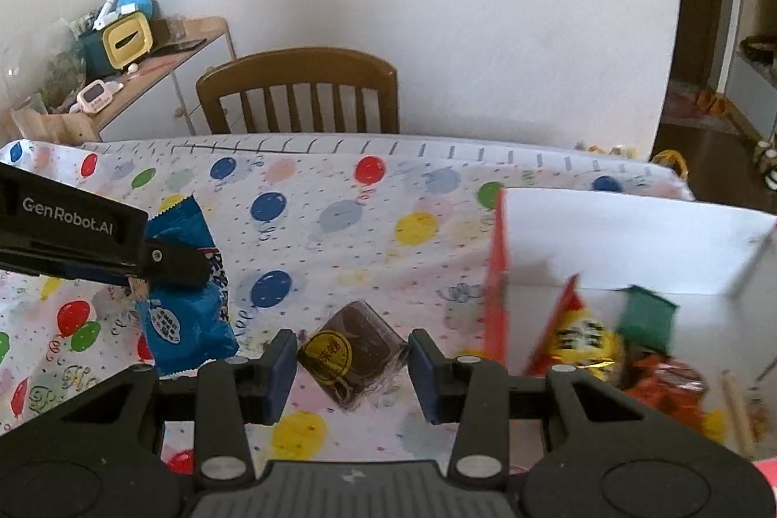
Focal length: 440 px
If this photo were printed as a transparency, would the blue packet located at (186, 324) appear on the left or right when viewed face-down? Right.
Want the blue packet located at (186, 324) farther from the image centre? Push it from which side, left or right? Right.
